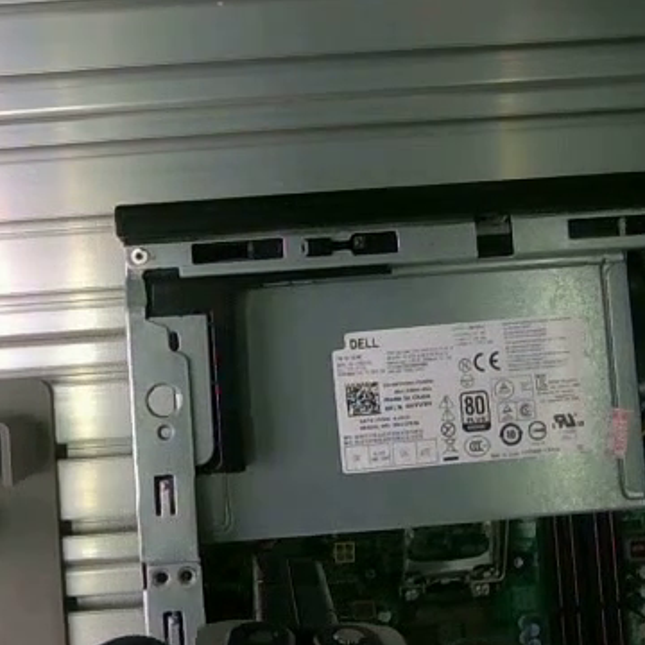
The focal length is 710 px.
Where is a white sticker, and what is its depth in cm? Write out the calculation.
Pixel: (461, 393)
Opposite edges: (338, 404), (586, 382)
Size in the image = √((586 − 338)² + (404 − 382)²) = 249 px
Physical size ≈ 7.7 cm
Depth = focal length × physical size / size in the image = 710 × 7.7 / 249 = 22.0 cm
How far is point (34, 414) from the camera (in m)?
0.367
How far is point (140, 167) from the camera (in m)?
0.379
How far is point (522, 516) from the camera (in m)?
0.215
